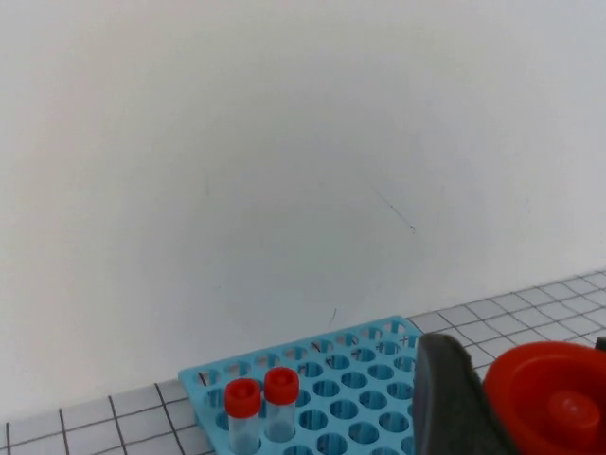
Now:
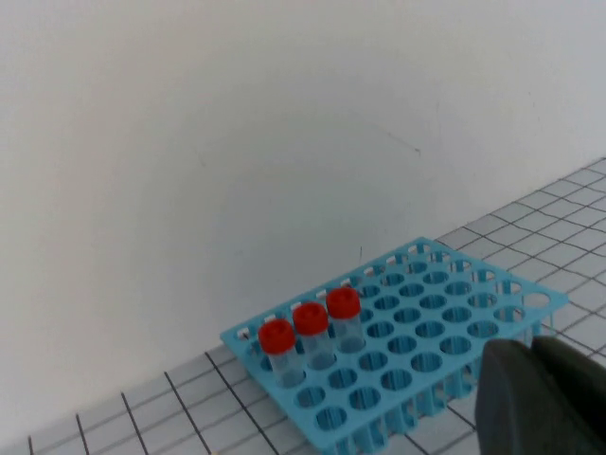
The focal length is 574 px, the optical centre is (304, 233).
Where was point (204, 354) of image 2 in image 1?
[154, 385]
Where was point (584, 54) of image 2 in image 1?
[584, 176]
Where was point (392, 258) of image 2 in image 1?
[366, 331]
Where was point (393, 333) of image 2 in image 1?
[356, 416]
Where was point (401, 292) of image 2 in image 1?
[371, 371]
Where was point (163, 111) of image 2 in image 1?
[180, 139]
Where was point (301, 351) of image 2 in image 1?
[263, 415]
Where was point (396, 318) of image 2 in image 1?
[361, 401]
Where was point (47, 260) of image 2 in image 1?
[22, 260]
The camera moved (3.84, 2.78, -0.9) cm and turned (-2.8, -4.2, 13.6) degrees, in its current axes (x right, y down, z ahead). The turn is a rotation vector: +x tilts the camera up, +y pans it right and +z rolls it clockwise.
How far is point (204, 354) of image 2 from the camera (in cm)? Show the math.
In image 1: (154, 385)
Lens distortion: small
Corrected for the turn = (154, 385) rotated by (2.8, 4.2, -13.6) degrees = (235, 379)
Disparity in x = 235 − 204 = 31 px
Pixels from centre = 235 − 304 = -69 px
Depth = (focal length × move right − pixels from centre × move ahead) ÷ disparity = (574 × 3.84 − (-69) × (-0.9)) ÷ 31 = (2204.16 − 62.1) ÷ 31 = 2142.06 ÷ 31 = 69.1 cm
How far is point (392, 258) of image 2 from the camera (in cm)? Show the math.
In image 1: (366, 331)
Lens distortion: small
Corrected for the turn = (366, 331) rotated by (2.8, 4.2, -13.6) degrees = (426, 281)
Disparity in x = 426 − 392 = 34 px
Pixels from centre = 426 − 304 = 122 px
Depth = (focal length × move right − pixels from centre × move ahead) ÷ disparity = (574 × 3.84 − 122 × (-0.9)) ÷ 34 = (2204.16 − (-109.8)) ÷ 34 = 2313.96 ÷ 34 = 68.1 cm
